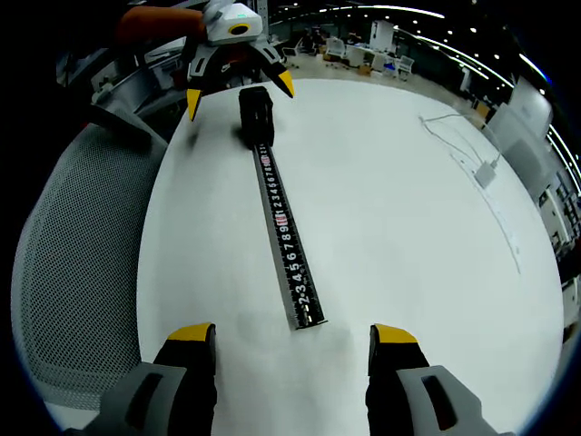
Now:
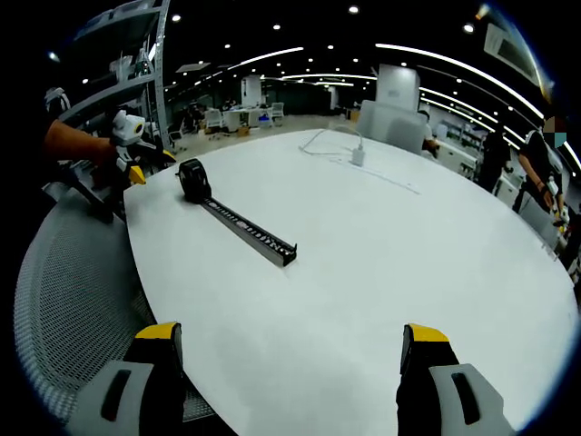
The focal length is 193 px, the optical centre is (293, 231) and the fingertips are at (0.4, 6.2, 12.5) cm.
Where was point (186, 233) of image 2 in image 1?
[218, 185]
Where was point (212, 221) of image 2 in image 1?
[253, 181]
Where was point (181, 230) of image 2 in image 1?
[215, 177]
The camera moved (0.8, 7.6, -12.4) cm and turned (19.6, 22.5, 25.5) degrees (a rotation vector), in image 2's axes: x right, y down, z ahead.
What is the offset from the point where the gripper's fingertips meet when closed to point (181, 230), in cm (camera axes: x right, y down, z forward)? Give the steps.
In image 1: (215, 177)
Lens distortion: significant, but it mostly cancels in the depth
Without the rotation = (215, 177) rotated by (-19.6, -22.5, -25.5) degrees = (100, 308)
Shift in x = 100 − 181 = -81 px
Pixels from centre = 100 − 293 = -193 px
Depth = (focal length × move right − pixels from centre × move ahead) / shift = (193 × 0.8 − (-193) × (-12.4)) / (-81) = (154.4 − 2393.2) / (-81) = -2238.8 / (-81) = 27.6 cm
Right of the camera ≈ -18.2 cm
Down from the camera ≈ -0.1 cm
Offset = (right, down, depth) − fingertips = (-18.2, -0.1, 27.6) − (0.4, 6.2, 12.5) = (-18.6, -6.3, 15.1) cm
Between the fingers? no
